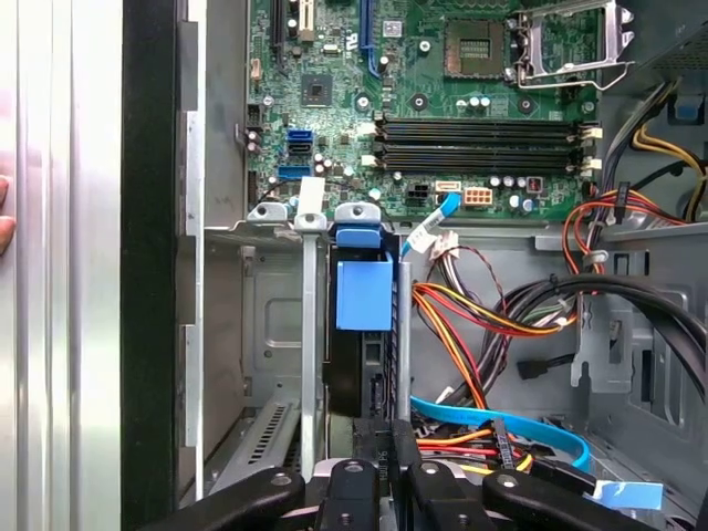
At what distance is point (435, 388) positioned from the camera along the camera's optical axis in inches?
12.80

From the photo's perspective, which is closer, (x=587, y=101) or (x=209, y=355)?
(x=209, y=355)

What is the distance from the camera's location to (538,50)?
302 mm

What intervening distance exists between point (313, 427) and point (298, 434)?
0.312ft

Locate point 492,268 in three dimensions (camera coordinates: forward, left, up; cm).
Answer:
(32.1, -10.2, 0.2)

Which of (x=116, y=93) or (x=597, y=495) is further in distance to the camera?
(x=116, y=93)

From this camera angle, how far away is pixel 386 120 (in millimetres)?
301

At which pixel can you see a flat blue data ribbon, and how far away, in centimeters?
(478,417), 20.8 centimeters

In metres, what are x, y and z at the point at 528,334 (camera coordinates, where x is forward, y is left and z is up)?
(0.249, -0.099, -0.036)

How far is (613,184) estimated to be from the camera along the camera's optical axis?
0.301m

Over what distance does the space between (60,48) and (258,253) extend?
0.213m

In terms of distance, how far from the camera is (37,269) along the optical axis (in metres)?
0.327

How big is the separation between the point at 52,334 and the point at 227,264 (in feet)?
0.541

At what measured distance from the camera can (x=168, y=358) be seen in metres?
0.152

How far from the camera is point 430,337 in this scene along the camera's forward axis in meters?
0.324

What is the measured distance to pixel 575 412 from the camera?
32.7 cm

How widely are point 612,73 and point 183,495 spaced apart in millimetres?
344

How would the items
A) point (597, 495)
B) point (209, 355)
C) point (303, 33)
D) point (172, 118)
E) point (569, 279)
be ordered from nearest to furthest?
point (597, 495) < point (172, 118) < point (209, 355) < point (569, 279) < point (303, 33)
